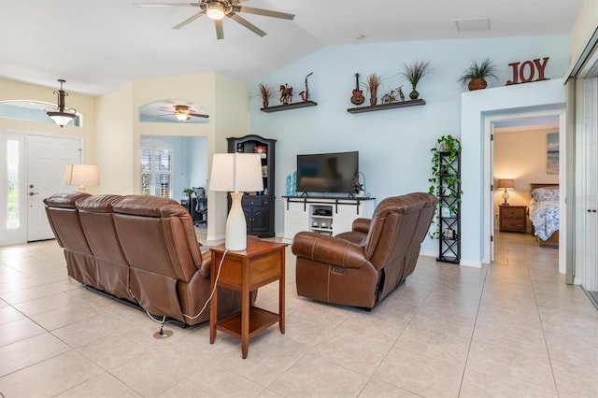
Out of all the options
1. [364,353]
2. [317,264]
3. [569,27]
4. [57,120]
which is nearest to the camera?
[364,353]

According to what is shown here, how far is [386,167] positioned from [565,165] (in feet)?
7.92

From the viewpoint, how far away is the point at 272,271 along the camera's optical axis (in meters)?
2.42

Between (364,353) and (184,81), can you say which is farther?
(184,81)

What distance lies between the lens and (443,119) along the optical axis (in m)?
5.13

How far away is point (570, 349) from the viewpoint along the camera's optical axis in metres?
2.29

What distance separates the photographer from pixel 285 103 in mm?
6492

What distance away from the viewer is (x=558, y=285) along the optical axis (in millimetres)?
3723

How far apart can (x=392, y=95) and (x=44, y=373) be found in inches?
212

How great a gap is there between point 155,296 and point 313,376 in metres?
1.39

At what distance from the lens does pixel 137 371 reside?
2010 millimetres

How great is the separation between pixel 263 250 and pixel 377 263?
43.1 inches

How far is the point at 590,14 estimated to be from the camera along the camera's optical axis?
309 centimetres

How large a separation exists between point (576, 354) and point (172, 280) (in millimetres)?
2856

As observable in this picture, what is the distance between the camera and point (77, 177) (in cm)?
439

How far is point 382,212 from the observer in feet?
8.86

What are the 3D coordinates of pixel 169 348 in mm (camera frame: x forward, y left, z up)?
(2281, 895, -1037)

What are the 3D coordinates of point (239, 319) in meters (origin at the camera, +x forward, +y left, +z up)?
(2.48, 0.45, -0.90)

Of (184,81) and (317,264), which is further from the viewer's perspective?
(184,81)

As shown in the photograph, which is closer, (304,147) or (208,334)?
(208,334)

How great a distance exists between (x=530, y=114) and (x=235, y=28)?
170 inches

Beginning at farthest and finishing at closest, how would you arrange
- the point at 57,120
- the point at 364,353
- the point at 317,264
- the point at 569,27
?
the point at 57,120, the point at 569,27, the point at 317,264, the point at 364,353

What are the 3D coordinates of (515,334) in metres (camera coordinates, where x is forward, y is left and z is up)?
(2.52, -1.65, -1.04)
